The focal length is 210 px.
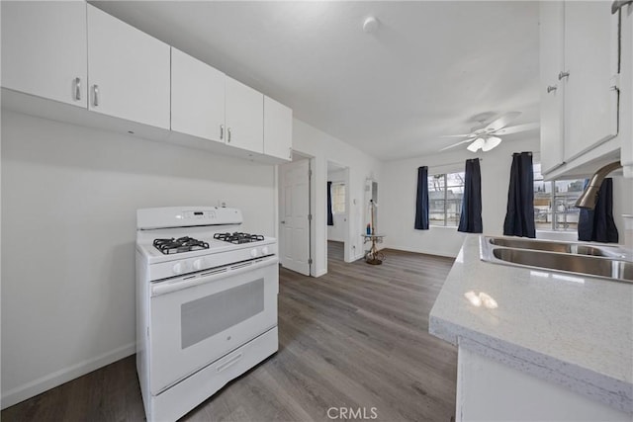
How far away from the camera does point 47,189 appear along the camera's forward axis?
4.31ft

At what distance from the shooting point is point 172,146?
180 centimetres

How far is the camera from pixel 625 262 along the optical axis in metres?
1.00

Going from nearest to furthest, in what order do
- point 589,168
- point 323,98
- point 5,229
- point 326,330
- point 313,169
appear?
point 589,168
point 5,229
point 326,330
point 323,98
point 313,169

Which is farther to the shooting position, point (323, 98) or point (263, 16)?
point (323, 98)

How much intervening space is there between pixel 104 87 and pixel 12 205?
886 millimetres

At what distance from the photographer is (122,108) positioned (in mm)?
1242

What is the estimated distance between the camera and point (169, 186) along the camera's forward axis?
5.92 feet

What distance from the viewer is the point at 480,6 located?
1318 mm

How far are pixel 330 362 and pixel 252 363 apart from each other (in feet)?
1.89

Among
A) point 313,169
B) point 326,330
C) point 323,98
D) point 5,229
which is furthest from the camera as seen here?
point 313,169

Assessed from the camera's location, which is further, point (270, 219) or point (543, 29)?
point (270, 219)

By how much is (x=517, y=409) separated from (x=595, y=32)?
3.80 ft

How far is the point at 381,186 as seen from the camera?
5.62 meters

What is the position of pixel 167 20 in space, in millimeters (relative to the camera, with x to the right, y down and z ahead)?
(-1019, -1306, 1414)

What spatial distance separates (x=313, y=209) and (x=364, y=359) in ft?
6.98

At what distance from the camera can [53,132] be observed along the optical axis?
133 centimetres

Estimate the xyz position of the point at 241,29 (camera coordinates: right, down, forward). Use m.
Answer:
(-0.53, -1.30, 1.48)

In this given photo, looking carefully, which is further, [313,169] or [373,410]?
[313,169]

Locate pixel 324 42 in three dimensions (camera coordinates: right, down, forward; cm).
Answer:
(6, -129, 159)

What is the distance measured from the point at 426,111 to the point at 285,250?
3.11 m

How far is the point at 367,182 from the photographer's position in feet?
15.7

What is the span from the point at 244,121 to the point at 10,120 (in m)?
1.34
